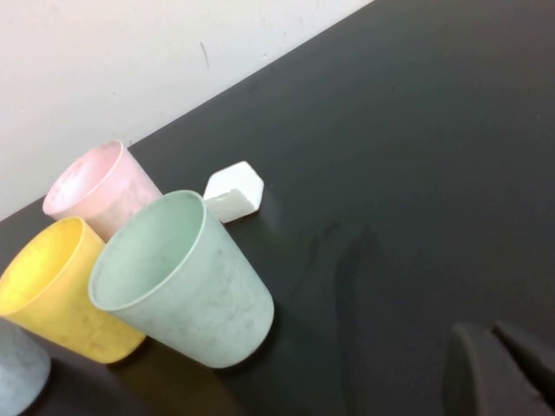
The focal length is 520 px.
How far from the camera would you say the green cup at (172, 275) is (cm)? -> Roughly 24.7 centimetres.
What is the direct line distance between the green cup at (172, 275) and the pink cup at (105, 188) (cm)? -> Roughly 15.8 centimetres.
Quick check: the green cup at (172, 275) wider than 5.1 centimetres? (yes/no) -> Yes.
Please report the distance between the lens and the pink cup at (105, 188). (in cm) -> Roughly 37.9 centimetres.
